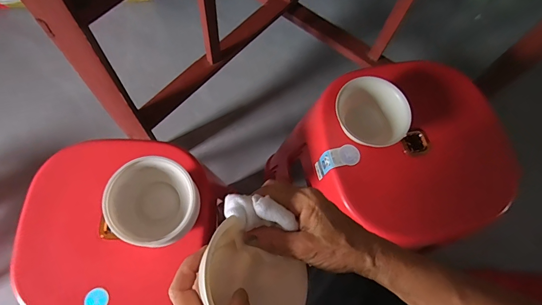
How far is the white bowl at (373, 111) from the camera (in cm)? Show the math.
Edges: (336, 111), (411, 111)
Real size ≈ 11.2 cm
Size in the image = 411 - 336 = 75 px
Focal length ≈ 350 px
Depth = focal length · real size / size in the image = 350 · 11.2 / 75 = 52.3 cm
